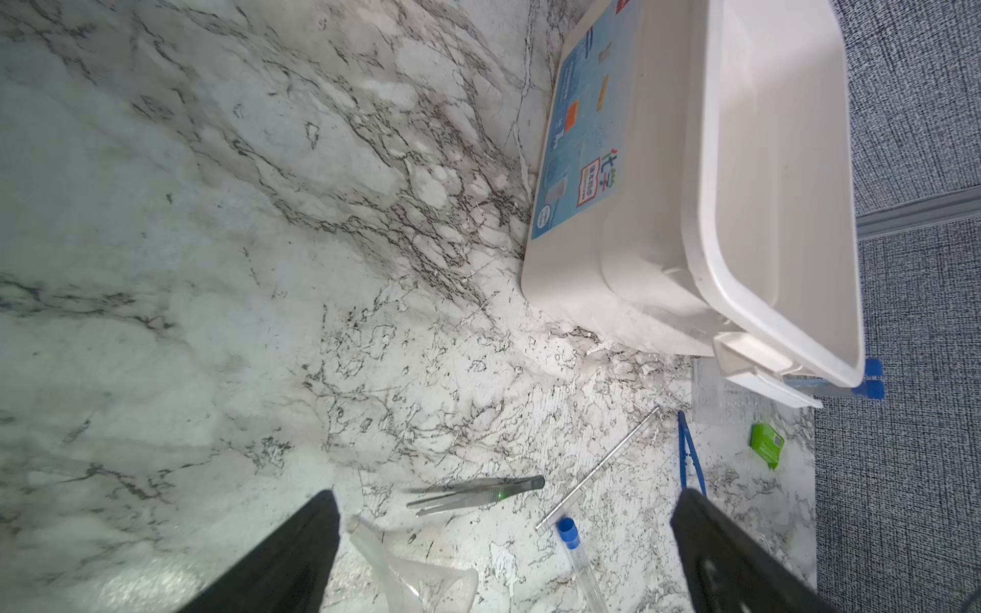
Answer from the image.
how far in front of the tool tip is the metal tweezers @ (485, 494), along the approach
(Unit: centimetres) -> 11.6
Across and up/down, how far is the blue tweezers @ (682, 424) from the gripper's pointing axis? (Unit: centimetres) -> right by 21.7, down by 20.7
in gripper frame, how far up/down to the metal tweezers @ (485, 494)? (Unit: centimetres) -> down by 14.6
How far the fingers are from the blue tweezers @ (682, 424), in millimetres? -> 389
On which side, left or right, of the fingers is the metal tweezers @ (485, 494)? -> left
